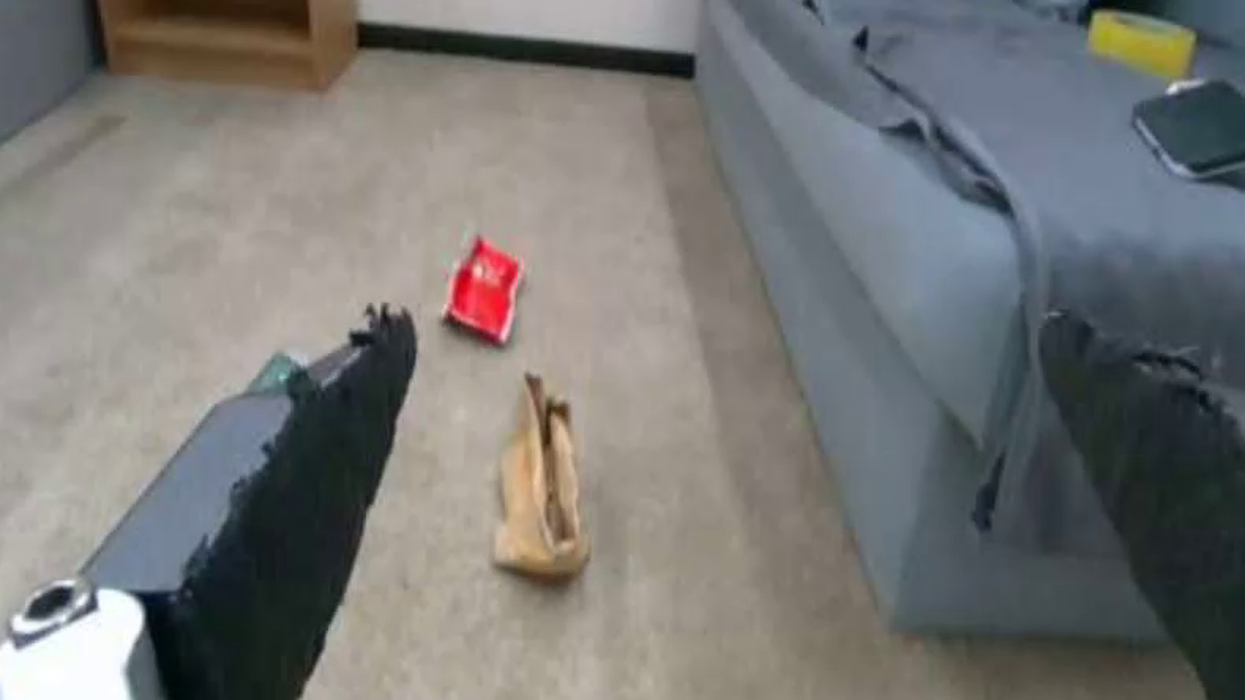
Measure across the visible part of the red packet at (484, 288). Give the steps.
True span ~ 8.0 cm
Opposite edges: (455, 273), (515, 304)
Span in the image = sqrt((515 - 455)**2 + (304 - 273)**2) = 68 px
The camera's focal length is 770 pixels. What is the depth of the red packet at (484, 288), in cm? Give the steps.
Distance = focal length * true span / span in the image = 770 * 8.0 / 68 = 90.6 cm
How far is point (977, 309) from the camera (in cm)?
51.9
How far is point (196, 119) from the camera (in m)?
1.384
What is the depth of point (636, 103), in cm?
175.9
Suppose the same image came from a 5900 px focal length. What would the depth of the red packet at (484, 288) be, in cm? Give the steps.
Distance = focal length * true span / span in the image = 5900 * 8.0 / 68 = 694.1 cm
